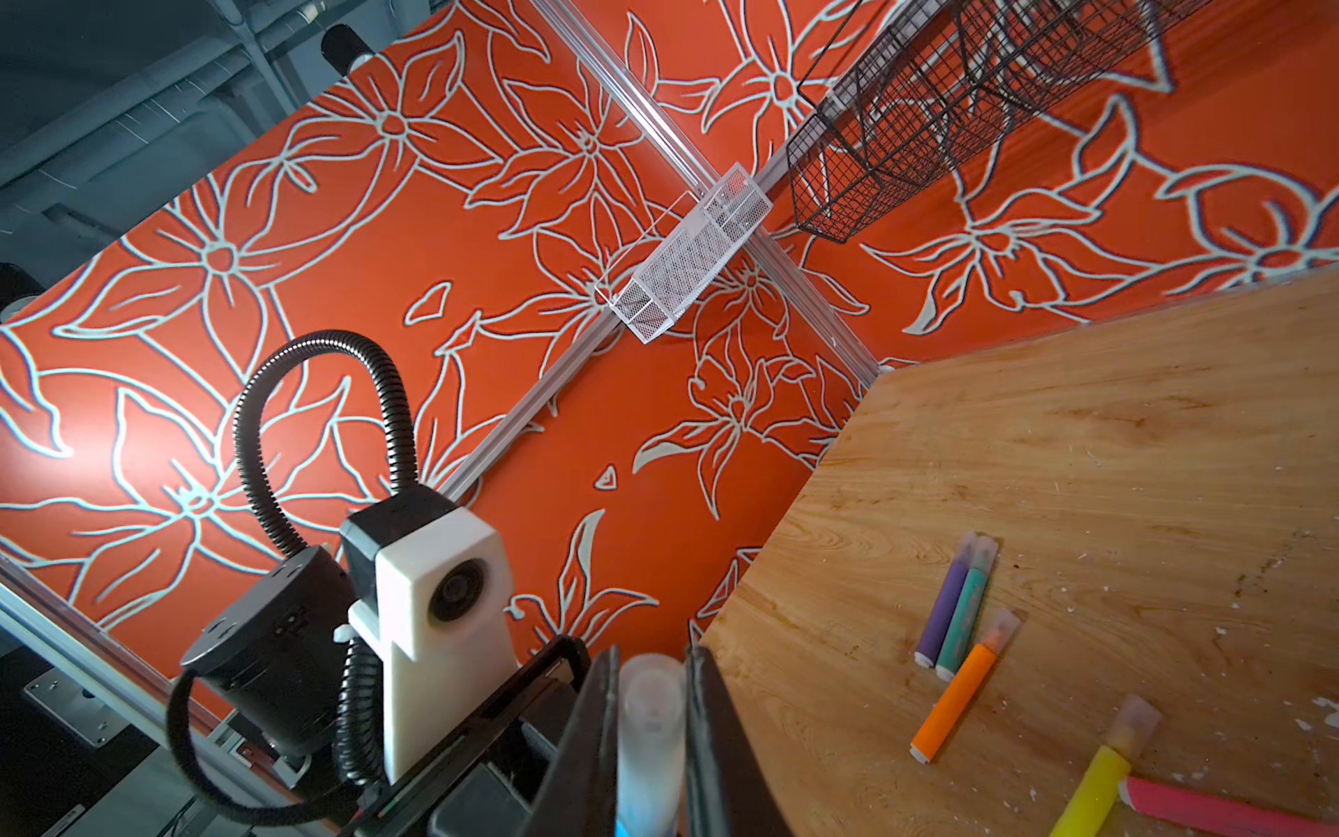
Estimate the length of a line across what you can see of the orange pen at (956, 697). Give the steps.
True size ≈ 13.3 cm
Endpoints: (917, 759), (1011, 612)
Size in the image = √((1011 - 917)² + (759 - 612)²) = 174 px
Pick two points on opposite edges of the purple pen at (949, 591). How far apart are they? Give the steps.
True size ≈ 13.7 cm
Endpoints: (922, 666), (971, 532)
Size in the image = √((971 - 922)² + (666 - 532)²) = 143 px
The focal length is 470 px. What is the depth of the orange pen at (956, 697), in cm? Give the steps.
Depth = focal length × true size / size in the image = 470 × 13.3 / 174 = 35.9 cm
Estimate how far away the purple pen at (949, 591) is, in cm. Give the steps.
Depth = focal length × true size / size in the image = 470 × 13.7 / 143 = 45.0 cm
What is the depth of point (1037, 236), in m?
0.558
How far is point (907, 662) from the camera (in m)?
0.434
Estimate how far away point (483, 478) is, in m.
0.700
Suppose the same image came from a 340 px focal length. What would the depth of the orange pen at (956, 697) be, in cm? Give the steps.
Depth = focal length × true size / size in the image = 340 × 13.3 / 174 = 26.0 cm
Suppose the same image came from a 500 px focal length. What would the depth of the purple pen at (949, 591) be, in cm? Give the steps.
Depth = focal length × true size / size in the image = 500 × 13.7 / 143 = 47.9 cm
